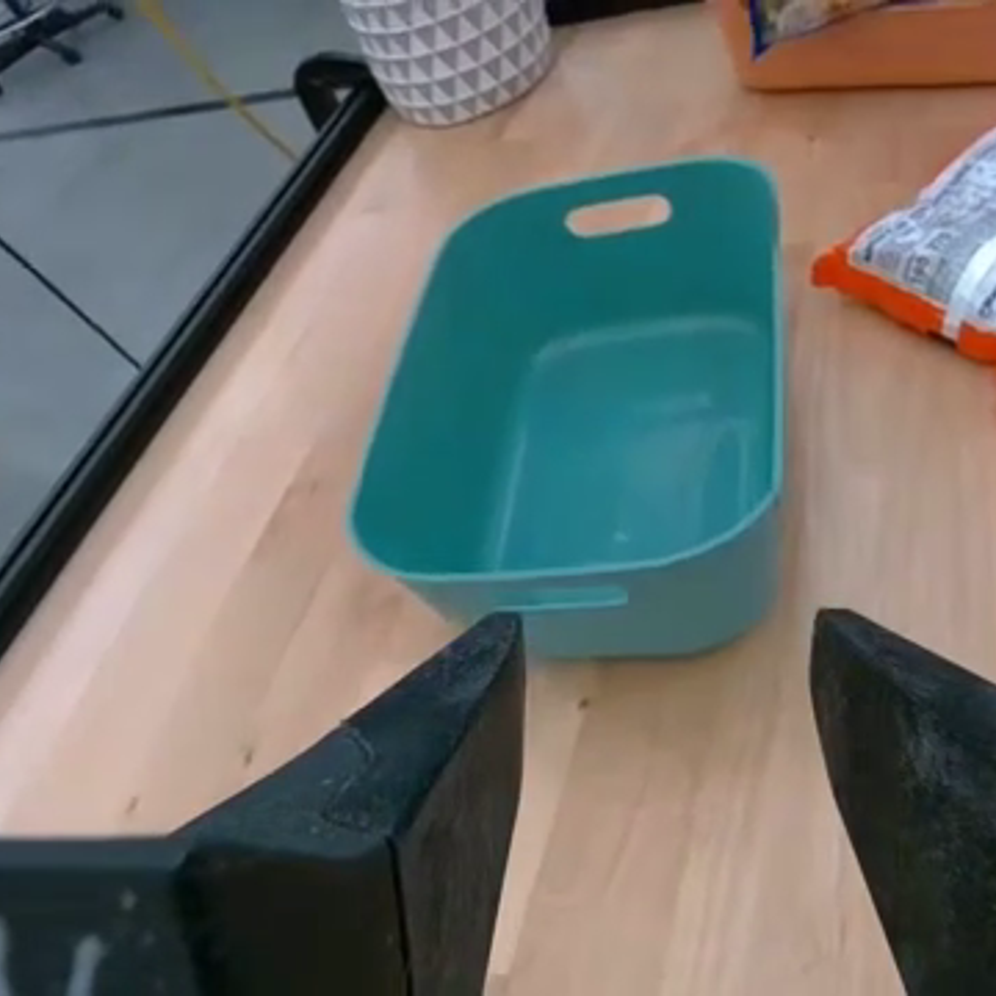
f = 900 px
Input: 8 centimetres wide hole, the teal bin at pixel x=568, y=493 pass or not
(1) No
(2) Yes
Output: 1
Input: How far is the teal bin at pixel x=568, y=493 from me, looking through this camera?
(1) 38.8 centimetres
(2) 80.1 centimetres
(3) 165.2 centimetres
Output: 1
